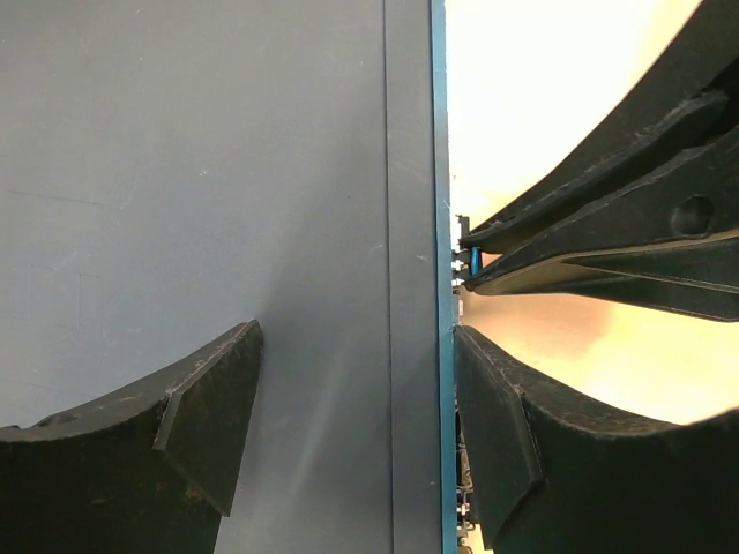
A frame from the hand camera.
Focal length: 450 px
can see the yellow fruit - No.
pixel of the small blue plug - (475, 262)
